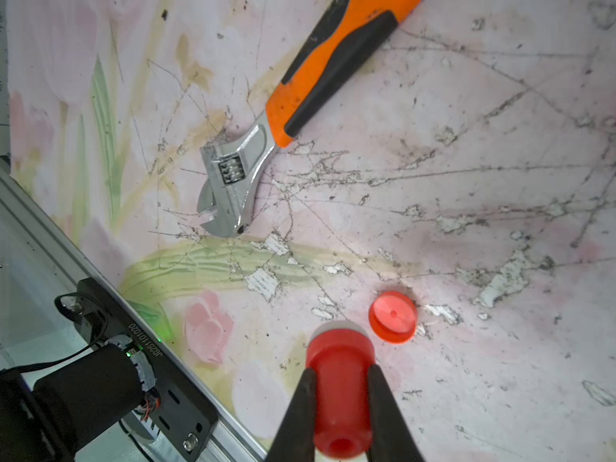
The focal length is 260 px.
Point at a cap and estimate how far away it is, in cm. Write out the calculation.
Pixel: (393, 316)
Endpoints: (392, 291), (392, 343)
Apparent size = 343 - 291 = 52 px
Actual size ≈ 2.8 cm
Depth = focal length · actual size / apparent size = 260 · 2.8 / 52 = 14.0 cm
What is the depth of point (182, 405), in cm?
24.1
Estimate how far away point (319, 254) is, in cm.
16.4
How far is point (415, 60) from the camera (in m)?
0.123
